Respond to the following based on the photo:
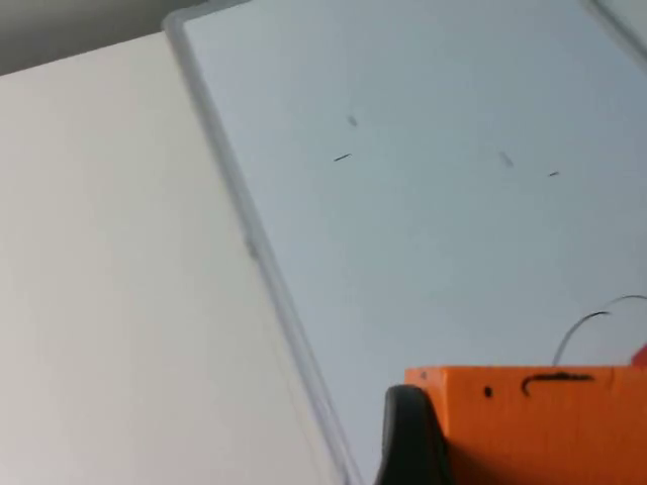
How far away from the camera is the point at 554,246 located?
0.467 meters

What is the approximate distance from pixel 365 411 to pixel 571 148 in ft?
0.925

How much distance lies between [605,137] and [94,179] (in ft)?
1.405

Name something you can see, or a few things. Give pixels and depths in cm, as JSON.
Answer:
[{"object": "orange cube", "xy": [536, 425], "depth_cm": 10.2}]

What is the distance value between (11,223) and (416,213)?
0.324 meters

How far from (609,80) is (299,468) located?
42.6 cm

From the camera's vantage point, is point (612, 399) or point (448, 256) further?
point (448, 256)

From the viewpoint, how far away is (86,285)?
0.471 m

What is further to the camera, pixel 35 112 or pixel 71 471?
pixel 35 112

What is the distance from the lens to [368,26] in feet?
1.981

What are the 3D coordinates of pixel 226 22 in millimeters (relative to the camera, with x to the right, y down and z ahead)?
(-98, -227, 614)

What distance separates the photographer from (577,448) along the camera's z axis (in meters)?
0.101

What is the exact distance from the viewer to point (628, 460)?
10.0 cm

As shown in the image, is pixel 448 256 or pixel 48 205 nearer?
pixel 448 256

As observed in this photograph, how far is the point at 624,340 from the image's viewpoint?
42.6cm

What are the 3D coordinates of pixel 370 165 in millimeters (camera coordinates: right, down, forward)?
(36, -73, 514)

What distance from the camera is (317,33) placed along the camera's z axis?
1.971 feet

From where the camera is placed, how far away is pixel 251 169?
517 mm
